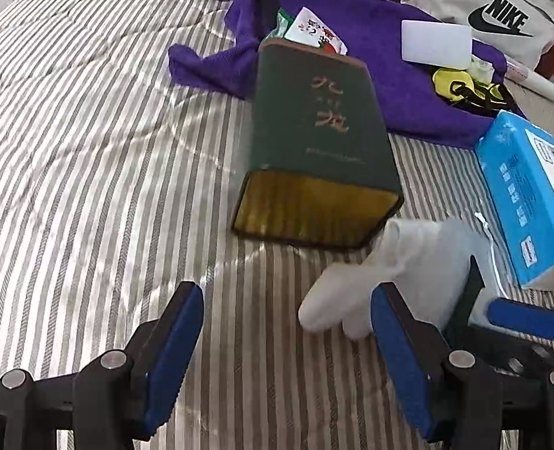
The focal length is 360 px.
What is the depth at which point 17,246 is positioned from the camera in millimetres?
161

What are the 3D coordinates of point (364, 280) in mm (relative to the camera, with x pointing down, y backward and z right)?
(27, -170, 42)

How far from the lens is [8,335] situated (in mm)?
137

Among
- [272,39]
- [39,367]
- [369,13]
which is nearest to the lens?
[39,367]

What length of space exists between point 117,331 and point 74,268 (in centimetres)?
4.1

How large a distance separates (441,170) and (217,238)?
204 millimetres

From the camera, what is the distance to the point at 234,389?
16.0 cm

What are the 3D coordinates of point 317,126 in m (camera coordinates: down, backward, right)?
(-0.049, -0.173, 0.020)

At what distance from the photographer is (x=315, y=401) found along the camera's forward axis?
16.6cm

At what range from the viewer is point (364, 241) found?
207 mm

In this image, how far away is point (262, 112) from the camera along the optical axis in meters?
0.17

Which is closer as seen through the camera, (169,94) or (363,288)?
(363,288)

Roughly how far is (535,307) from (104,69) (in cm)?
35.4

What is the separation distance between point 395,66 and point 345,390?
0.33 meters

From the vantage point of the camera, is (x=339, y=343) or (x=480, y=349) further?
(x=339, y=343)

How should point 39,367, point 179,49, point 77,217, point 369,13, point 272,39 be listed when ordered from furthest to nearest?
point 369,13 → point 179,49 → point 272,39 → point 77,217 → point 39,367

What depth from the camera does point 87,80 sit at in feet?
0.77

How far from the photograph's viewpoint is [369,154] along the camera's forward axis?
0.569ft

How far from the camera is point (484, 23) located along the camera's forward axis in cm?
42.9

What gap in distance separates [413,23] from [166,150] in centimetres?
30.8

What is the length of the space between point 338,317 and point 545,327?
0.13 m

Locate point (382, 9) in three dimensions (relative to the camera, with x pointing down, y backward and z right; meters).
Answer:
(-0.267, -0.376, 0.131)
